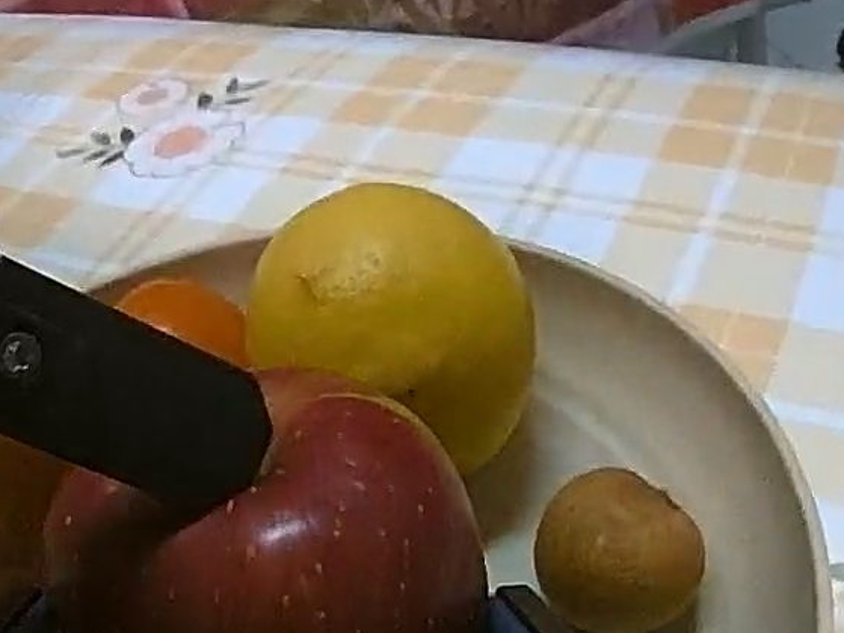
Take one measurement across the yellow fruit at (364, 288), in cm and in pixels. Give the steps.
Actual size ≈ 5.3 cm
Edges: (270, 241), (532, 374)
Size in the image = √((532 - 270)² + (374 - 241)²) = 294 px
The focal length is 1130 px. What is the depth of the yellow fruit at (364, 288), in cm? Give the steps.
Depth = focal length · actual size / size in the image = 1130 · 5.3 / 294 = 20.4 cm
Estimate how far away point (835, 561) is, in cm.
18.6
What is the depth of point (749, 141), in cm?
28.6
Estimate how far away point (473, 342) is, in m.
0.191
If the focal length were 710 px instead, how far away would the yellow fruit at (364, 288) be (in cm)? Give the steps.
Depth = focal length · actual size / size in the image = 710 · 5.3 / 294 = 12.8 cm
